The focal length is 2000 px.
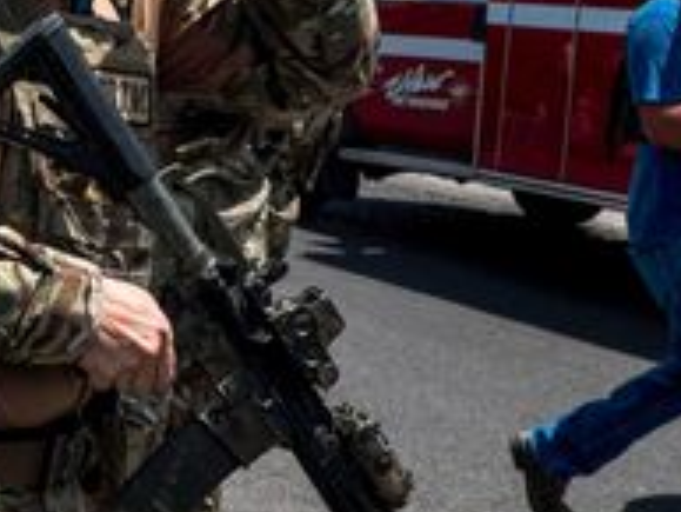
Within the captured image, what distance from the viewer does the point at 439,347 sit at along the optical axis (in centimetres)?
834

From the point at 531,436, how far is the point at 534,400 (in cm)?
169

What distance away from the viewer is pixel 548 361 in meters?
8.18

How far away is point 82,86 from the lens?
2.17 metres

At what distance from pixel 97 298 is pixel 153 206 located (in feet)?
0.54

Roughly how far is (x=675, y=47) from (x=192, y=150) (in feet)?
6.53

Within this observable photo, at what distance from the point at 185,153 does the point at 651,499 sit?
3.06m

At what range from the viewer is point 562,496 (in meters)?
5.78

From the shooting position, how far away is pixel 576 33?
9367 millimetres

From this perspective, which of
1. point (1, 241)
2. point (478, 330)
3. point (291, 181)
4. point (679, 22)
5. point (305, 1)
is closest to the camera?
point (1, 241)

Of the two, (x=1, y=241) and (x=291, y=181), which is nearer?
(x=1, y=241)

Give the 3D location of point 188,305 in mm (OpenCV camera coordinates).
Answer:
(-182, 60, 2406)

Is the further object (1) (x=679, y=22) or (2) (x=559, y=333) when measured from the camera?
(2) (x=559, y=333)

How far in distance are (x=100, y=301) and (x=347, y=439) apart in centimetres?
50

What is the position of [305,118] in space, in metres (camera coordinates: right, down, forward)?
(-0.05, -0.20, 2.94)

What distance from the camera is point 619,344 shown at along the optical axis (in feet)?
28.3

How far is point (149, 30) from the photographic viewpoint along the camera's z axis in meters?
2.60

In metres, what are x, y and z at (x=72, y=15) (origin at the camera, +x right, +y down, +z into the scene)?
(-0.32, -0.29, 2.39)

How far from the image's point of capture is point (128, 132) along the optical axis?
7.31ft

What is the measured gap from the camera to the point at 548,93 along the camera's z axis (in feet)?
31.5

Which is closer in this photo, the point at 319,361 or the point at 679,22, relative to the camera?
the point at 319,361

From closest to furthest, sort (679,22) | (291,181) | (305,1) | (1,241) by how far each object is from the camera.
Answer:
1. (1,241)
2. (305,1)
3. (291,181)
4. (679,22)

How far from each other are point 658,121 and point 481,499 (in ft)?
4.68
